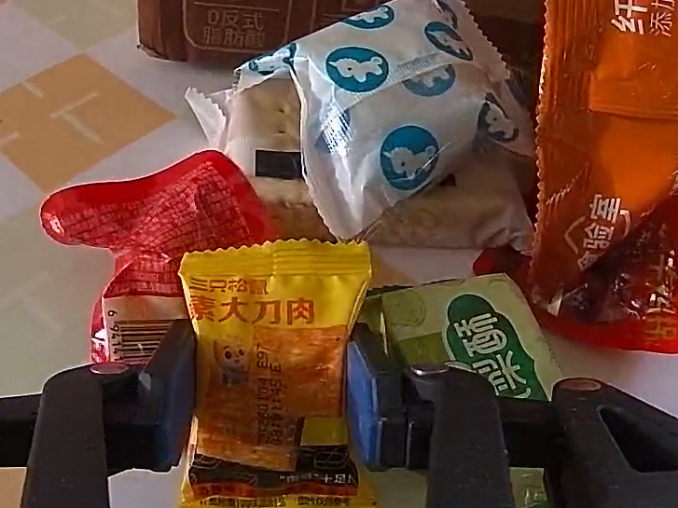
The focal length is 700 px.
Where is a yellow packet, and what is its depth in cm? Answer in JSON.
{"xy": [270, 309], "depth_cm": 13.4}
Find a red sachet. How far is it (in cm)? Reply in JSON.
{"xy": [151, 221], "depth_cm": 18.1}
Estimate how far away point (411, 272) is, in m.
0.200
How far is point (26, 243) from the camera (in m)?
0.195
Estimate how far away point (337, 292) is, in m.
0.134
